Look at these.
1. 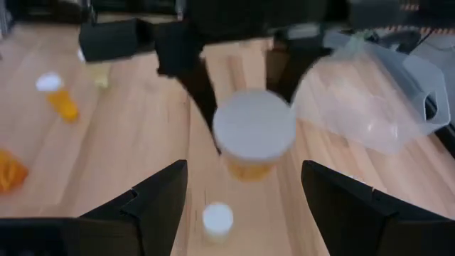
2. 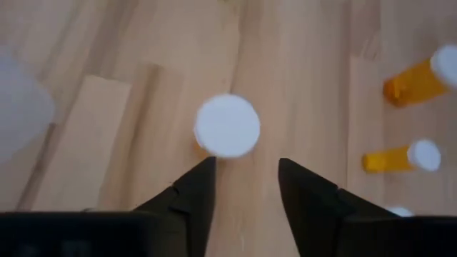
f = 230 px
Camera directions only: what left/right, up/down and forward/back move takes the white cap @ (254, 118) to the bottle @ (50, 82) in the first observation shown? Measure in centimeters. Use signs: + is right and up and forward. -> -22.8, +4.9, +14.1
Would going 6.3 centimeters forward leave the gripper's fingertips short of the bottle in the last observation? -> yes
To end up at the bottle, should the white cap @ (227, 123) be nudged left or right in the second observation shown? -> right
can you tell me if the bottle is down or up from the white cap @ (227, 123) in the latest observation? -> up
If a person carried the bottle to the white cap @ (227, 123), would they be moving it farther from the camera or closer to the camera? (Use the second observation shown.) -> closer
